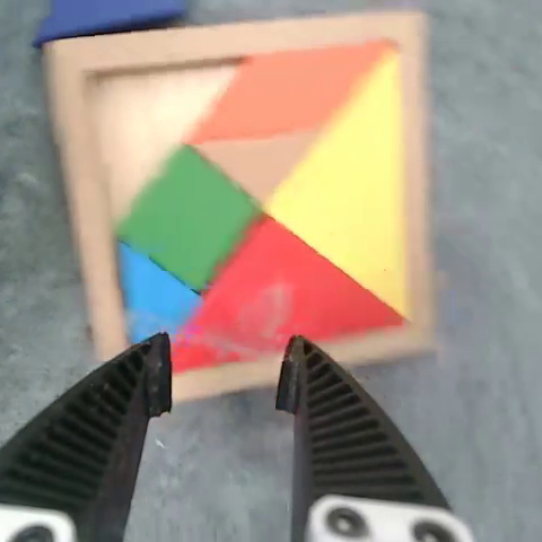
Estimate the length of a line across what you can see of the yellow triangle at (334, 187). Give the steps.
True span ≈ 4.9 cm
Opposite edges: (276, 189), (404, 185)
Span in the image = √((404 − 276)² + (189 − 185)²) = 128 px
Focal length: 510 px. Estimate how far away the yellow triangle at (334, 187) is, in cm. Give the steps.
Depth = focal length × true span ÷ span in the image = 510 × 4.9 ÷ 128 = 19.5 cm
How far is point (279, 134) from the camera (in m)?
0.179
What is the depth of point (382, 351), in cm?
19.8
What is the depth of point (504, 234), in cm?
20.5
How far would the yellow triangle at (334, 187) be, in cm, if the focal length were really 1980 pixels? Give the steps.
Depth = focal length × true span ÷ span in the image = 1980 × 4.9 ÷ 128 = 75.8 cm
